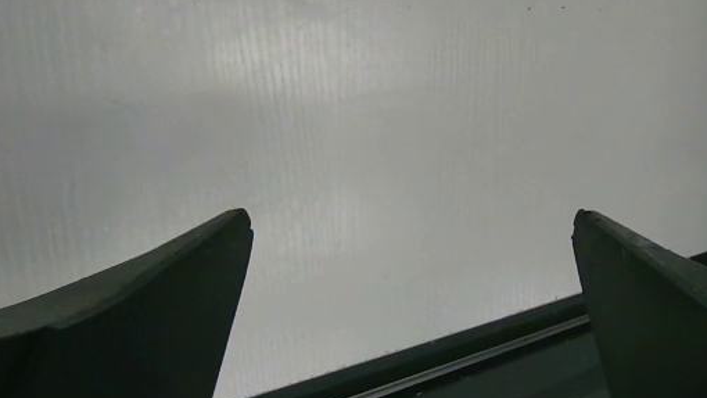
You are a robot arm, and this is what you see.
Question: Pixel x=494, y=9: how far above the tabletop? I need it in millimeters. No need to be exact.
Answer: 0 mm

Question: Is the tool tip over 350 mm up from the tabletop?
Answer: No

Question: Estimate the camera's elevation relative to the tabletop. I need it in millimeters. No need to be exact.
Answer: 284 mm

